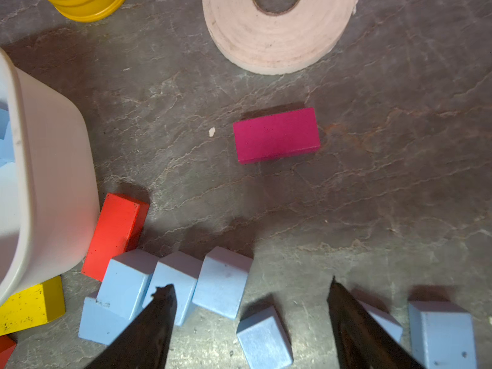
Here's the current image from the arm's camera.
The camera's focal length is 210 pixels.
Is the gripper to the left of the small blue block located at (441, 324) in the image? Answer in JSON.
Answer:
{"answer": true}
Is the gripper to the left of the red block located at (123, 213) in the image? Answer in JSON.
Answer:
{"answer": false}
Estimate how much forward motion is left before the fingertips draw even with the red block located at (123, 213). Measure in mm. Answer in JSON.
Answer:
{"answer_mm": 68}
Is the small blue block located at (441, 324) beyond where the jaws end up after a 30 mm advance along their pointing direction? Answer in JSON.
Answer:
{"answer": false}
